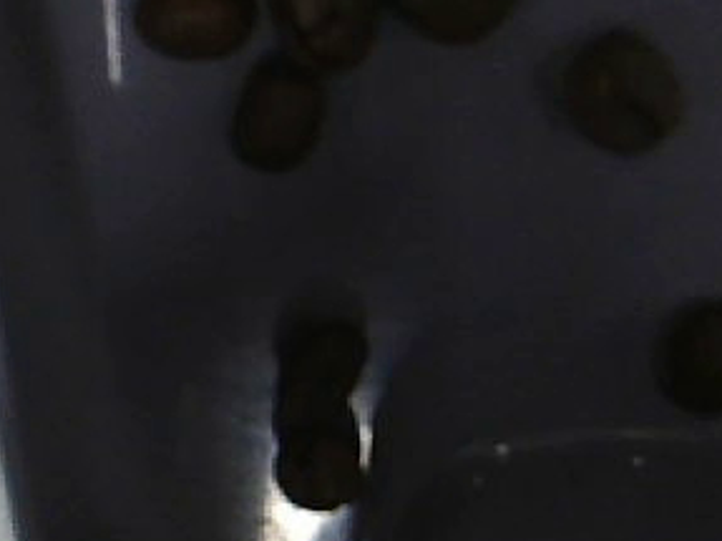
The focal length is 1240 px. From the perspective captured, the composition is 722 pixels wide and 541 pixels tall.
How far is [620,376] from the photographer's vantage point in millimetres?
121

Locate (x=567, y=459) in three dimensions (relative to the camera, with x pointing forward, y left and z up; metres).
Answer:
(0.123, -0.020, -0.018)

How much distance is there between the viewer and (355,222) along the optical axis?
114 millimetres

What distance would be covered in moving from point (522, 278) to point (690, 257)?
0.049 feet

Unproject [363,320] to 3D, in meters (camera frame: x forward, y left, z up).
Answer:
(0.118, 0.000, -0.005)

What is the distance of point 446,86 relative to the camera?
0.109 metres

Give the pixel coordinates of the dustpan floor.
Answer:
(559,532)

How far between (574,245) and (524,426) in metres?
0.019

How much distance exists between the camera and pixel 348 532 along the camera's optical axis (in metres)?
0.126

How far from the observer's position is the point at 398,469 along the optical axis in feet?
0.406

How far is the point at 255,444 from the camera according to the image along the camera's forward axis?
0.122 m

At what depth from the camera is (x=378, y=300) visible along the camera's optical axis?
0.384 ft

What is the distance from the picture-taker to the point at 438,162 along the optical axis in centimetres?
11.2

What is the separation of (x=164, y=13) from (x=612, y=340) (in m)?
0.051

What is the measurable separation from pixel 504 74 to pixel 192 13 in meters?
0.027
